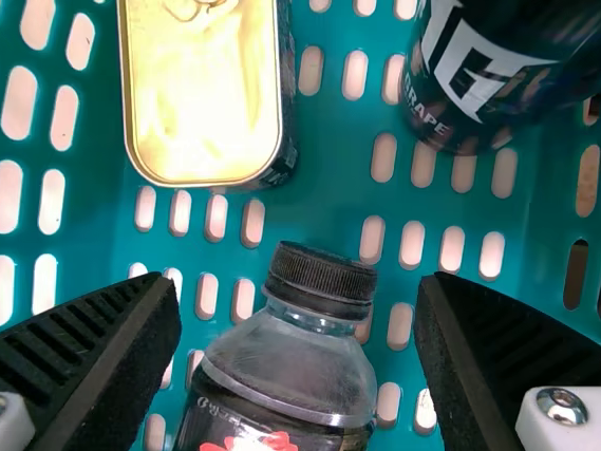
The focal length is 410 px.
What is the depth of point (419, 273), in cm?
18.7
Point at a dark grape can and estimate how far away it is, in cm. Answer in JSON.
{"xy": [495, 69], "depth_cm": 9.2}
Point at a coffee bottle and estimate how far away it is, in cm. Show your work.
Pixel: (274, 423)
Opposite edges: (198, 367), (374, 415)
Size in pixels = sqrt((374 - 198)^2 + (415 - 367)^2) = 182 px
True size: about 6.0 cm
Depth = focal length * true size / size in pixels = 410 * 6.0 / 182 = 13.5 cm
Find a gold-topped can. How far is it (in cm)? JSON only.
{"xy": [205, 90], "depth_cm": 14.0}
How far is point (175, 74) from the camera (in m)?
0.141
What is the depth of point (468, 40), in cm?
9.1
